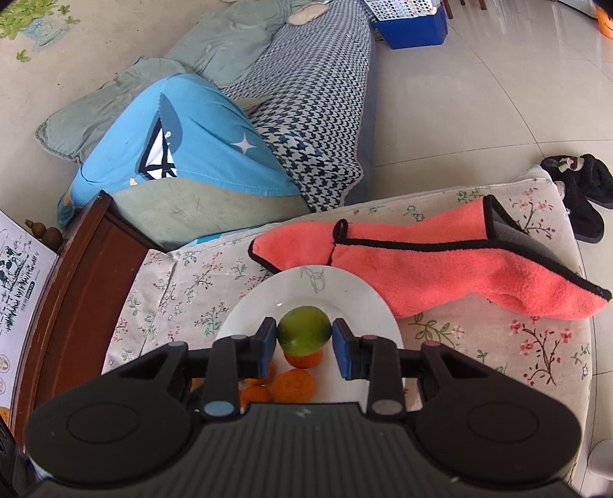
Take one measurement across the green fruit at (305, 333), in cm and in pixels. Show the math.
Physical span ≈ 2.3 cm
Opposite edges: (292, 310), (315, 351)
Span in pixels = √((315 − 292)² + (351 − 310)²) = 47 px
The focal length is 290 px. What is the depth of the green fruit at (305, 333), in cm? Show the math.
Depth = focal length × physical span / span in pixels = 290 × 2.3 / 47 = 14.2 cm
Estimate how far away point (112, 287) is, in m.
0.419
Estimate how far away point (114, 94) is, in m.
0.636
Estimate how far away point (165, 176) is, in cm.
33.6
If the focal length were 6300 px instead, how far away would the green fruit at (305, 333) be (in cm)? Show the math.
Depth = focal length × physical span / span in pixels = 6300 × 2.3 / 47 = 308.3 cm
